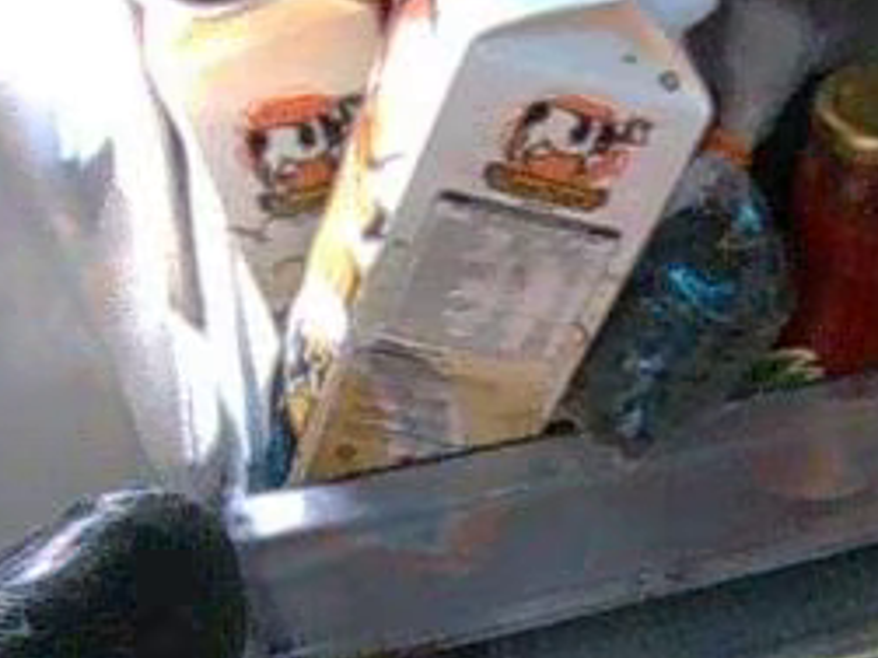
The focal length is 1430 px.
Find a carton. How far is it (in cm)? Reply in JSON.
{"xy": [533, 117], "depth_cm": 34.6}
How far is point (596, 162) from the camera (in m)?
0.359
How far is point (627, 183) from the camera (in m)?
0.366
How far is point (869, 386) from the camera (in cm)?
44.5
